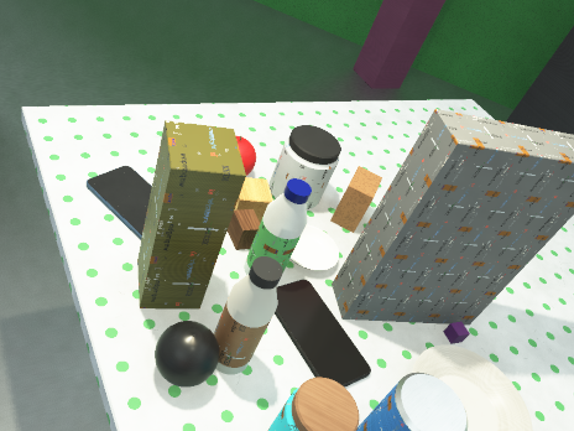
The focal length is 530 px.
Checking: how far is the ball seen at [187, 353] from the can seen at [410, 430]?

22cm.

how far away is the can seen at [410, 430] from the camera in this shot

49cm.

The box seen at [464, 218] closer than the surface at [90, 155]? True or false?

True.

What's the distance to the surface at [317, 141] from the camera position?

78cm.

